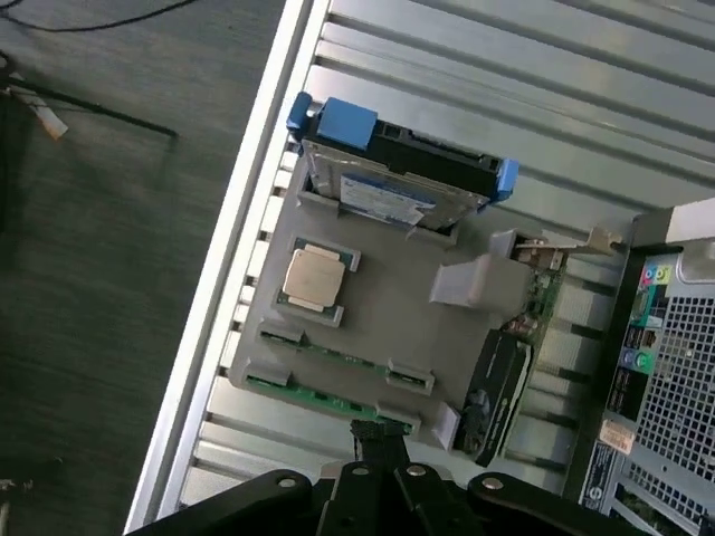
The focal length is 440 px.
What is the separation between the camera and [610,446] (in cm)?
34.7

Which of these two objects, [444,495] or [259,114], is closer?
[444,495]

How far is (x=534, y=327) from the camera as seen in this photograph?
0.996ft

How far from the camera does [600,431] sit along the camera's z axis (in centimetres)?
35.8

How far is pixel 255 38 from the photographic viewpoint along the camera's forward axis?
1.244 meters

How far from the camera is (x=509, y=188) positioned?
21.3 centimetres

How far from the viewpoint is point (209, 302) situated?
371 mm

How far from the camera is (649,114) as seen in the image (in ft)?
1.275

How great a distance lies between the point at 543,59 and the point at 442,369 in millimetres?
286

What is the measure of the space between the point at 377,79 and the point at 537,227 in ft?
0.623

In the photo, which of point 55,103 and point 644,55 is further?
point 55,103

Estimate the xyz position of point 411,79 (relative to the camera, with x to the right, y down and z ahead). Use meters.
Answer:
(0.048, -0.169, 0.383)

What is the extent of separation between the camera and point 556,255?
296mm

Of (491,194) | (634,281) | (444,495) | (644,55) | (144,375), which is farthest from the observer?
(144,375)

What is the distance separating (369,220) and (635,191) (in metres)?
0.237

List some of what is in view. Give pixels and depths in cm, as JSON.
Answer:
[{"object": "dark floor", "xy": [101, 279], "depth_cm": 119.9}, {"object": "square silver processor chip", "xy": [313, 277], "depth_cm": 35.3}, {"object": "computer case", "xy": [670, 379], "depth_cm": 30.4}, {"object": "hard drive", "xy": [392, 185], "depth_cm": 24.9}, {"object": "dark card", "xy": [496, 385], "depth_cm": 30.4}, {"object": "ram", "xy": [317, 394], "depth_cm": 35.4}]

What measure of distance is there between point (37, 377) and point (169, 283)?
44.0 cm

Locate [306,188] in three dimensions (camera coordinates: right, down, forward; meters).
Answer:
(-0.038, -0.065, 0.337)
